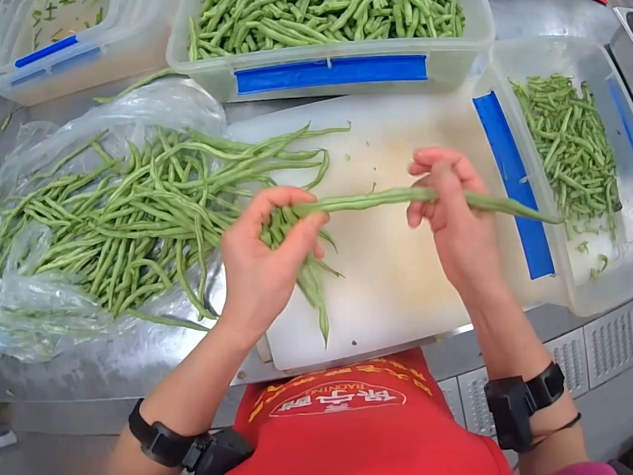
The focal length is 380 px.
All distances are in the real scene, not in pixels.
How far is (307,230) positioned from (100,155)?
45.7cm

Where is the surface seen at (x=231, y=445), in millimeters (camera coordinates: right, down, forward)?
(-74, 178, 283)

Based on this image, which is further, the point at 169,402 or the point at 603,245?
the point at 603,245

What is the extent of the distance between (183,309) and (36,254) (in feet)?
0.93

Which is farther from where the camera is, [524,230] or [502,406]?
[524,230]

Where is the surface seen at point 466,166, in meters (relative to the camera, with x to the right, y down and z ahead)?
(0.126, -0.060, 0.296)

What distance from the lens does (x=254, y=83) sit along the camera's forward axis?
0.43m

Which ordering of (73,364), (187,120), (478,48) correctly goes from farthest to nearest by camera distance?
(73,364)
(187,120)
(478,48)

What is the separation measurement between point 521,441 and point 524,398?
43mm

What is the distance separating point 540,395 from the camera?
0.941 feet

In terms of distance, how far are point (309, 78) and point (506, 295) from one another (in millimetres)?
334

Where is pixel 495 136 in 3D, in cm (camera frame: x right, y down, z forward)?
(21.8, -12.4, 41.2)

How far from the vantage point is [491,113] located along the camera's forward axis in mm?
411

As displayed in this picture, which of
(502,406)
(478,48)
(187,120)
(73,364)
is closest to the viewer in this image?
(502,406)

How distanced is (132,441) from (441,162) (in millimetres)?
355

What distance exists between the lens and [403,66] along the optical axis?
1.349ft

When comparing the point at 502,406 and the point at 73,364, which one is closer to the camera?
the point at 502,406

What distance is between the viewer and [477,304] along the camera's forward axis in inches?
11.79

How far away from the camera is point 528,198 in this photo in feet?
1.31

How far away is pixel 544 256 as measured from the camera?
38.0cm

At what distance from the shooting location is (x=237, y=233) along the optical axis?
0.28 meters

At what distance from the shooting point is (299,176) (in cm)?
49.4

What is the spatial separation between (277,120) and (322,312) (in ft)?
0.90
